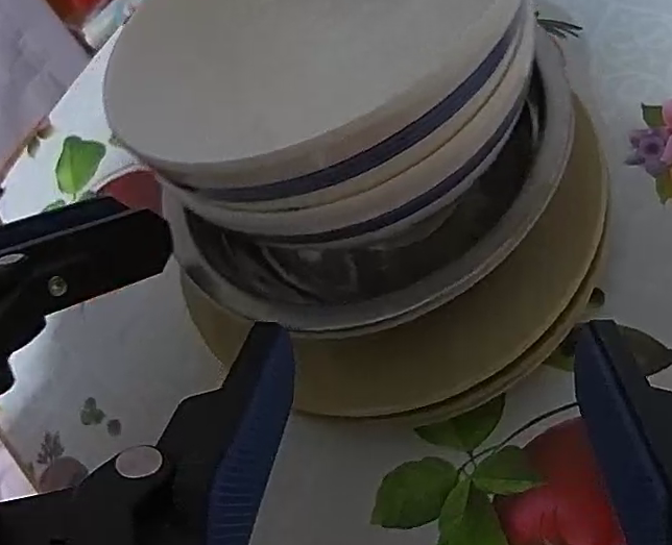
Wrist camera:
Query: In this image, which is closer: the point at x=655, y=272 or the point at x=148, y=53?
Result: The point at x=148, y=53.
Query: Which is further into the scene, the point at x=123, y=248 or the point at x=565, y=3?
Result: The point at x=565, y=3.
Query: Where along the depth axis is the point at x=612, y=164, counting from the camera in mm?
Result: 214 mm.
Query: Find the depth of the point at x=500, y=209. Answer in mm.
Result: 155 mm.
